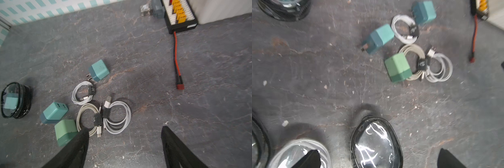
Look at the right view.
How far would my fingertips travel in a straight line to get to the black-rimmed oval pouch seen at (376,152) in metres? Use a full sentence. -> The Euclidean distance from the gripper fingertips to the black-rimmed oval pouch seen at (376,152) is 0.17 metres.
